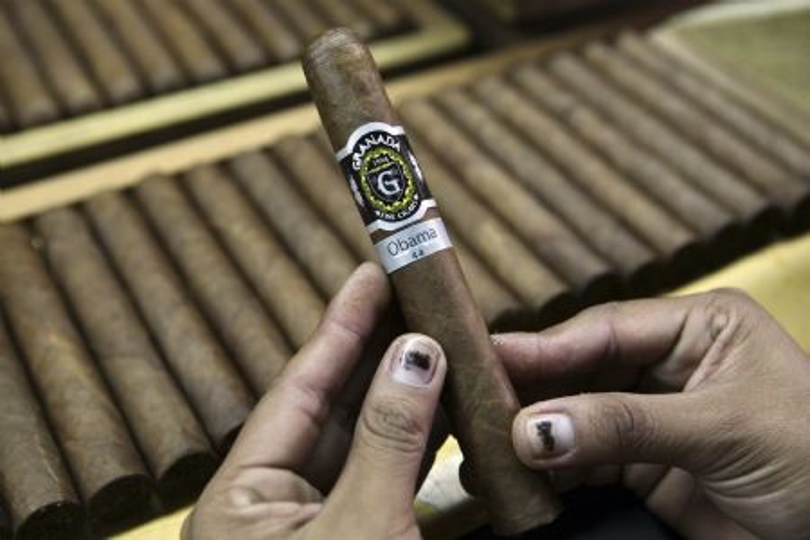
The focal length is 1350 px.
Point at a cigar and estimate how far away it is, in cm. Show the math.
Pixel: (427, 274)
Edge pixels: (326, 33), (531, 526)
Span in the image = √((531 - 326)² + (526 - 33)²) = 534 px
Real span ≈ 14.8 cm
Distance = focal length × real span / span in the image = 1350 × 14.8 / 534 = 37.4 cm
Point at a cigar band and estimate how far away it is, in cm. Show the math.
Pixel: (384, 177)
Edge pixels: (362, 125), (405, 225)
Span in the image = √((405 - 362)² + (225 - 125)²) = 109 px
Real span ≈ 3.0 cm
Distance = focal length × real span / span in the image = 1350 × 3.0 / 109 = 37.2 cm
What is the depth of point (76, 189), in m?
0.556
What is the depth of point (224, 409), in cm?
46.2
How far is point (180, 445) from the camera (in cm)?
44.9
